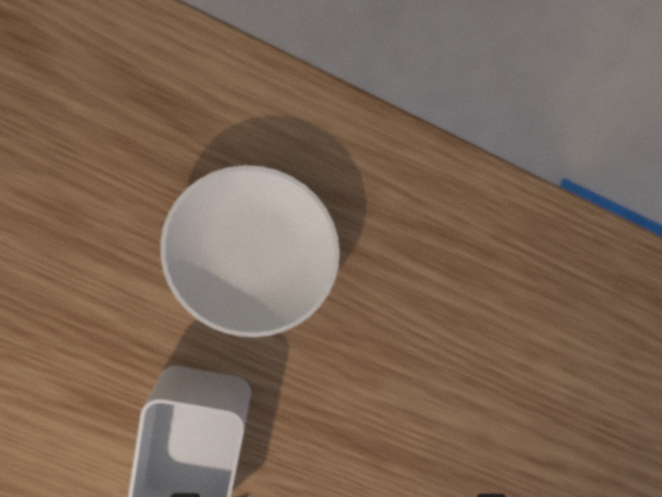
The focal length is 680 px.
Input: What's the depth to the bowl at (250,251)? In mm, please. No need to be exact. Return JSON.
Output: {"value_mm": 476}
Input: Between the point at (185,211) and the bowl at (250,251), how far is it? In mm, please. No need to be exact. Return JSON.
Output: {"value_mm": 54}
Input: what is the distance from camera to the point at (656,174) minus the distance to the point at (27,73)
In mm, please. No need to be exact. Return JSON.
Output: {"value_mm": 914}
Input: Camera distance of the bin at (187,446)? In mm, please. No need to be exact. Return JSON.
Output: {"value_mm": 518}
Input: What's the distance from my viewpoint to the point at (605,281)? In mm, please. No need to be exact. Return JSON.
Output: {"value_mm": 492}
